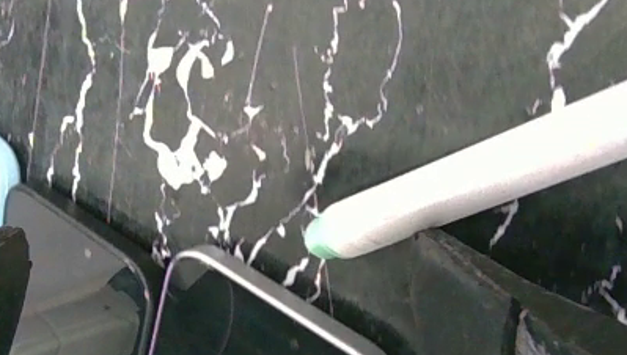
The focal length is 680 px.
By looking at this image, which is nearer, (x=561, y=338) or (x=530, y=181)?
(x=561, y=338)

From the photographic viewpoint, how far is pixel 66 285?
0.706 feet

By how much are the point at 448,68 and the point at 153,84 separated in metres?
0.085

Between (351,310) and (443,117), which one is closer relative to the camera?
(443,117)

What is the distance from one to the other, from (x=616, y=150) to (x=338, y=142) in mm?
60

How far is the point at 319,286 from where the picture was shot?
17.3cm

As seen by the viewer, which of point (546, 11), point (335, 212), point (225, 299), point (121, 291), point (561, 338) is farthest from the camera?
point (121, 291)

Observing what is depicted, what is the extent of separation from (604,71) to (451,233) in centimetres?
4.5

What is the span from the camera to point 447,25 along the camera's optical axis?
14.4 centimetres

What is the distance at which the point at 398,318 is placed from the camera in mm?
163

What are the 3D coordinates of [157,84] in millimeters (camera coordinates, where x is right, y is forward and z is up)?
(-44, 188, 26)

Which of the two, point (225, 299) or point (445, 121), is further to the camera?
point (225, 299)

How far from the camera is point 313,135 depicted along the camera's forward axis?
0.544 feet

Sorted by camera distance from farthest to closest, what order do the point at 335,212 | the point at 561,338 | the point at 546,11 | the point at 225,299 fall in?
1. the point at 225,299
2. the point at 335,212
3. the point at 546,11
4. the point at 561,338

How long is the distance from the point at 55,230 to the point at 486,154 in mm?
140

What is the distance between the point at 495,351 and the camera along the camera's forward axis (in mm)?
102

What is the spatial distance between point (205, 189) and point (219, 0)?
5.1 centimetres

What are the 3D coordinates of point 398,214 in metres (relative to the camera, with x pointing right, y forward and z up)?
(0.018, 0.148, -0.008)

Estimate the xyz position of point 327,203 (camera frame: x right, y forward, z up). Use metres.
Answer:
(0.003, 0.167, -0.006)

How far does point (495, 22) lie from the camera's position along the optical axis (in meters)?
0.139

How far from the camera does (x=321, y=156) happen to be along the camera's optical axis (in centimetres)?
16.5

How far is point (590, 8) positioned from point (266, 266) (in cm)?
9.8

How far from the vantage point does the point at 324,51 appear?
16.0cm
